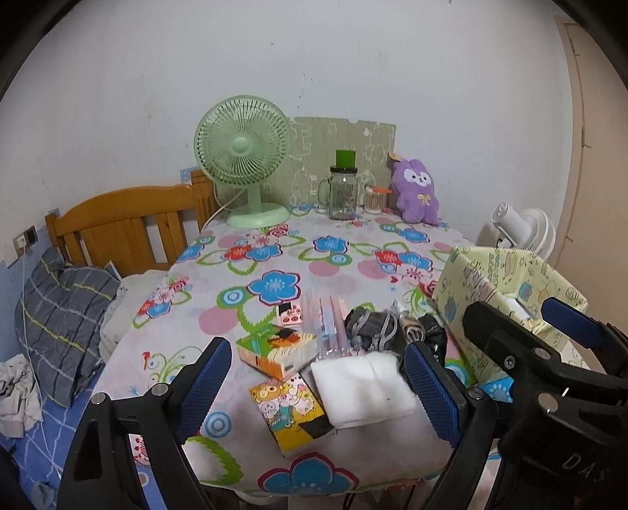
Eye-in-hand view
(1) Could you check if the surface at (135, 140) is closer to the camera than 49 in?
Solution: yes
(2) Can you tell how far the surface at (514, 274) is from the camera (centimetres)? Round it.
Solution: 30 cm
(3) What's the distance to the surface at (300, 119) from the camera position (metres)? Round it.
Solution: 0.64 m
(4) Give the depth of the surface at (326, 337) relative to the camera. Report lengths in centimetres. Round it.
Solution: 25 cm
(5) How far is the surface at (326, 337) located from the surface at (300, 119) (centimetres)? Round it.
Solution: 63 cm
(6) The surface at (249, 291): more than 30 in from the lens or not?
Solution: no
